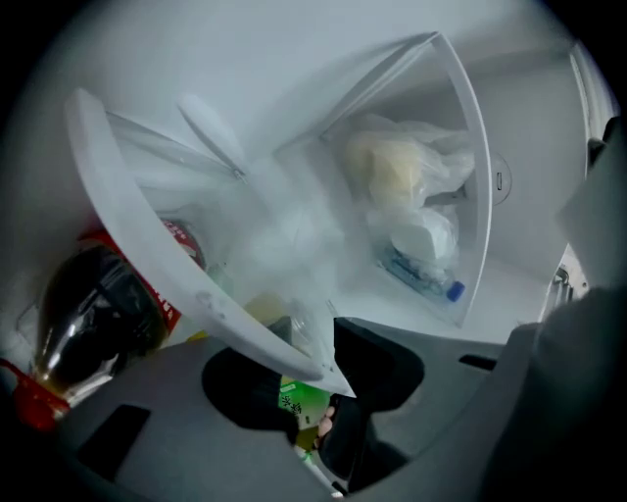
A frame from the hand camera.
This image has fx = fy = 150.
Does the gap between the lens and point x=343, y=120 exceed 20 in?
No.
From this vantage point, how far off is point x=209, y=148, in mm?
103 mm.
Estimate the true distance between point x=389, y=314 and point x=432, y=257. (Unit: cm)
17.0 cm.
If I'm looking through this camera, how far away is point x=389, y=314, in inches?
12.0 in.
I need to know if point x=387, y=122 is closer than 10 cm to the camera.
No.
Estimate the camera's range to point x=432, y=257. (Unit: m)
0.209 m.
